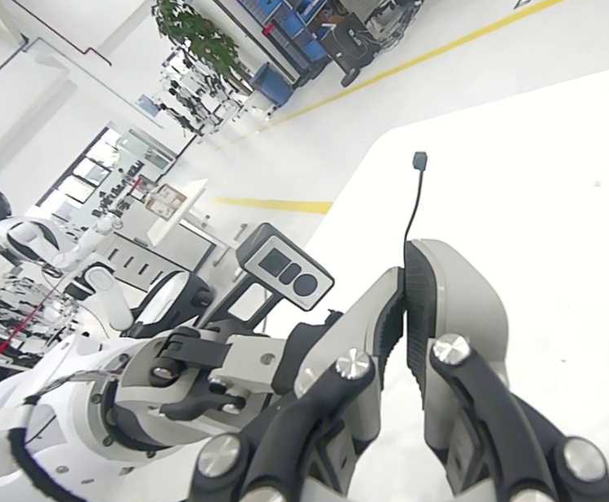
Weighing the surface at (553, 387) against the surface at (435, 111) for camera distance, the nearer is the surface at (553, 387).
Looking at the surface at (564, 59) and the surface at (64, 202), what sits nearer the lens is the surface at (564, 59).
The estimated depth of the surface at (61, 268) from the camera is 8.9 feet.
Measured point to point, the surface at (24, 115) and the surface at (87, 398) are 23.1 feet apart.
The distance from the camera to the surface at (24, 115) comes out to 20.1 feet.
